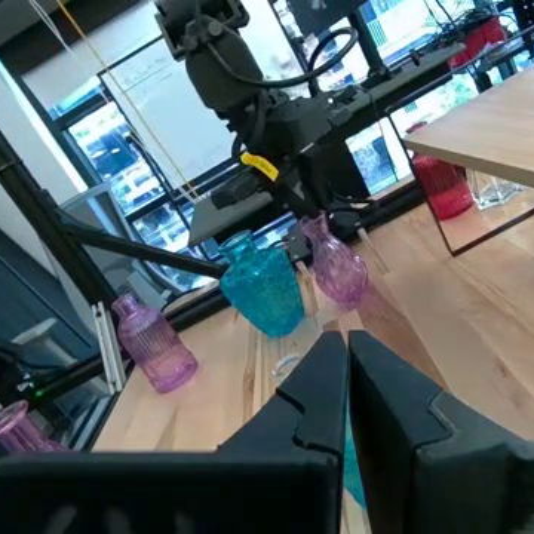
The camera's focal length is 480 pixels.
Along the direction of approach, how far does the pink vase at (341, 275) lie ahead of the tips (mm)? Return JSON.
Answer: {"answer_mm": 422}
